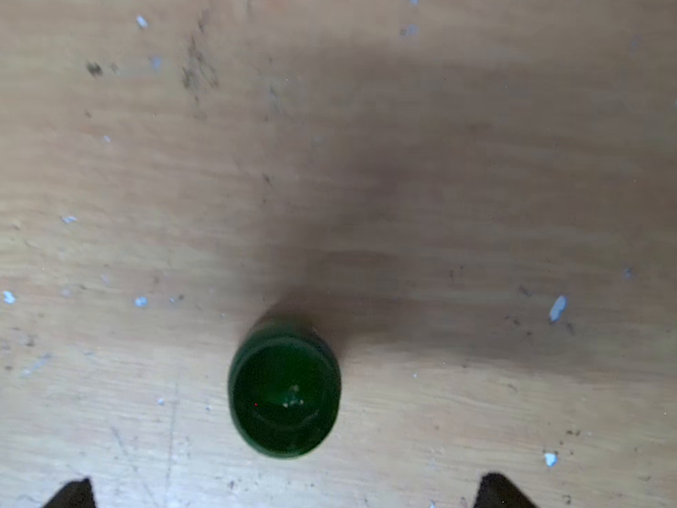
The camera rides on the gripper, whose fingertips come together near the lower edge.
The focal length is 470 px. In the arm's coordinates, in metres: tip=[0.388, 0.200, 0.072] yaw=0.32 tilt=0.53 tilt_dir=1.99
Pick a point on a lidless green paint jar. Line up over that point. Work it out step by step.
Lidless green paint jar: at (285, 364)
Where the gripper would land: (281, 450)
Gap right in the picture ~ 0.001 m
Gap up in the picture ~ 0.021 m
Picture right, in the arm's axes = (cos(yaw), sin(yaw)) = (cos(0.32), sin(0.32)) = (0.949, 0.315)
Picture up, in the arm's axes = (-sin(yaw), cos(yaw)) = (-0.315, 0.949)
Move = gap right * picture right + gap up * picture up = 0.001 * (0.949, 0.315) + 0.021 * (-0.315, 0.949) = (-0.006, 0.020) m
Goal = tip + move = (0.388, 0.200) + (-0.006, 0.020) = (0.382, 0.220) m
Distance to move = sqrt((-0.006)**2 + 0.020**2) = 0.021 m
Lined up already (within 0.02 m)? 0.021 >= 0.02, so no
